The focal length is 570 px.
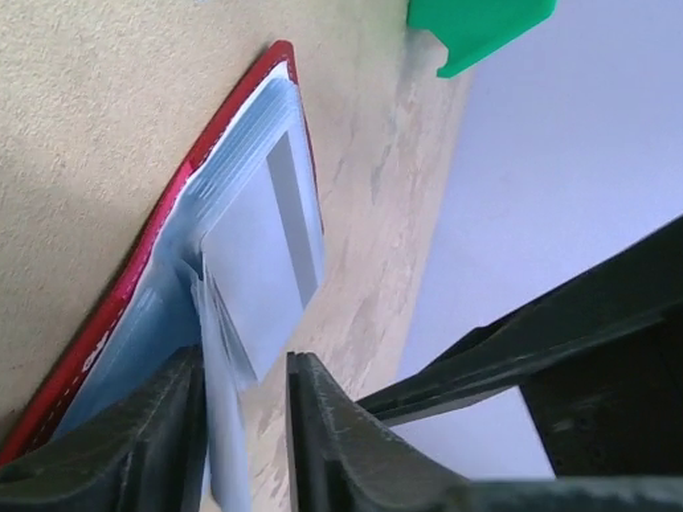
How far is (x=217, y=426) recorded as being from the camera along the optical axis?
143 mm

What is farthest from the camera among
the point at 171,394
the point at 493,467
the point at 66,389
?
the point at 493,467

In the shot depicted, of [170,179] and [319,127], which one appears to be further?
[319,127]

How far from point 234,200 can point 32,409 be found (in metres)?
0.08

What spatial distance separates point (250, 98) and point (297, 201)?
0.04m

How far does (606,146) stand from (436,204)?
0.22 meters

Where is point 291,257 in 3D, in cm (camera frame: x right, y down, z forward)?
(-1.9, 0.1, 21.5)

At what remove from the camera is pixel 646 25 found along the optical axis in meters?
0.72

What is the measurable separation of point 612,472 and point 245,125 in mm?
154

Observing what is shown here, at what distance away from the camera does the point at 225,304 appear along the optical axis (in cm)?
17.2

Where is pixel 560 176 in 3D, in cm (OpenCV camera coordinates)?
(26.2, -9.6, 72.2)

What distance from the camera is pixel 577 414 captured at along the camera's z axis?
0.621 feet

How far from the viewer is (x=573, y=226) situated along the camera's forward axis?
0.71 metres

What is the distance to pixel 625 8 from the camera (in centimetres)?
73.4

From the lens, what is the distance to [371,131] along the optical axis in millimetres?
330

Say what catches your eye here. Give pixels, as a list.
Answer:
- pale sheet (227, 474)

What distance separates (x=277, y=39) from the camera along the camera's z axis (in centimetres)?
18.8

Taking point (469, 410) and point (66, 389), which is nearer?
point (66, 389)
